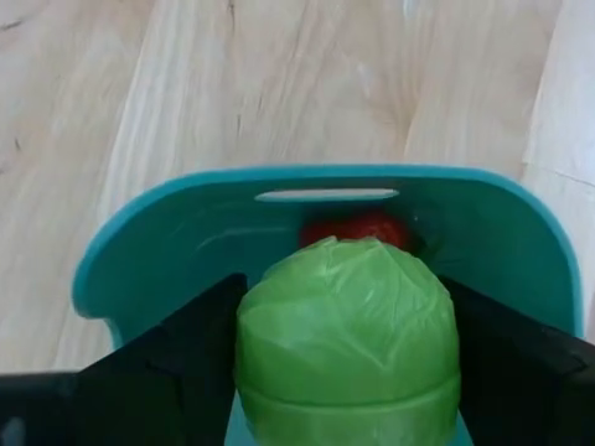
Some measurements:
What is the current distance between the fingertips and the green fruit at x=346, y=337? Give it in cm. 4.1 cm in a straight line.
